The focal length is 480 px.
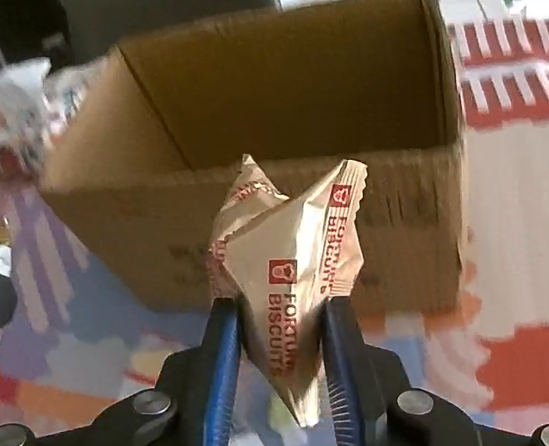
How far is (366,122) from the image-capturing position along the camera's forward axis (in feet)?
1.161

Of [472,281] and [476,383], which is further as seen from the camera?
[472,281]

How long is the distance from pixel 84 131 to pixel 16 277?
8.95 inches

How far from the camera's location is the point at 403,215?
0.695 ft

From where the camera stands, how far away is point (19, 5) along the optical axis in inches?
85.47

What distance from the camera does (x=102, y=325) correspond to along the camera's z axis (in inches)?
14.52

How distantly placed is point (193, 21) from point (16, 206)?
378 millimetres

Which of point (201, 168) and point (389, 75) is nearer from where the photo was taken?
point (389, 75)

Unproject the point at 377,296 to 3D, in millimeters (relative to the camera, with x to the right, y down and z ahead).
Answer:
(61, 45, 284)

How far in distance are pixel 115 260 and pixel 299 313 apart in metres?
0.221

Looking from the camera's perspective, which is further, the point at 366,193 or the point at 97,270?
the point at 97,270

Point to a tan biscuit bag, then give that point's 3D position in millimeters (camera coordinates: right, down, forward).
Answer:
[294,269], at (5, 11, 109)

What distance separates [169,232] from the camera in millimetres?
257

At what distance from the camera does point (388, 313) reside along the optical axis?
0.995 feet

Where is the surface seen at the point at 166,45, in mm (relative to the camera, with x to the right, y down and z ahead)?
(-79, -127, 325)

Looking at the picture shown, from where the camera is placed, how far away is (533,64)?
40.9 cm

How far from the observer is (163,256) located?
0.925 feet

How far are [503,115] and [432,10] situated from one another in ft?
0.564
